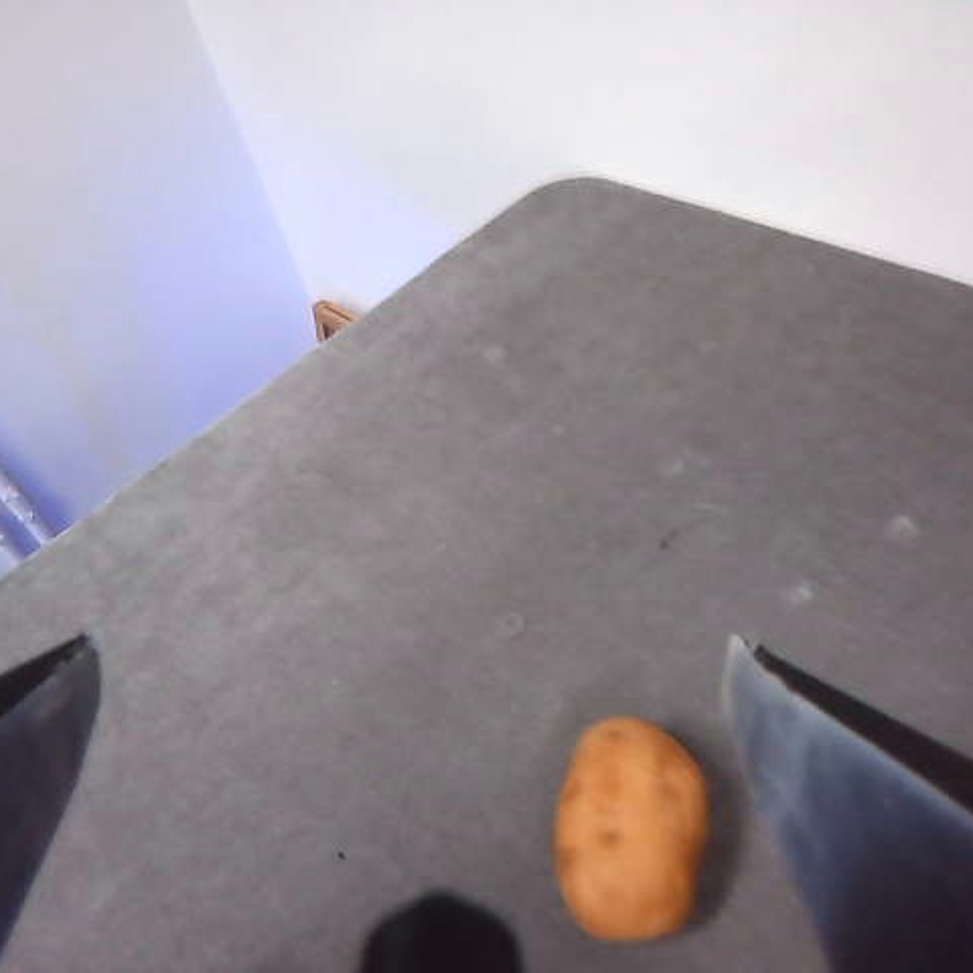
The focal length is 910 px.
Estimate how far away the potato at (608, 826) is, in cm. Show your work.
Real size: about 6.1 cm
Edges: (555, 816), (705, 845)
Size in pixels = sqrt((705 - 555)^2 + (845 - 816)^2) = 153 px
Depth = focal length * real size / size in pixels = 910 * 6.1 / 153 = 36.3 cm
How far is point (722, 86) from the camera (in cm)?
65.2
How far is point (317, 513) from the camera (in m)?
0.612
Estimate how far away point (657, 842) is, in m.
0.370
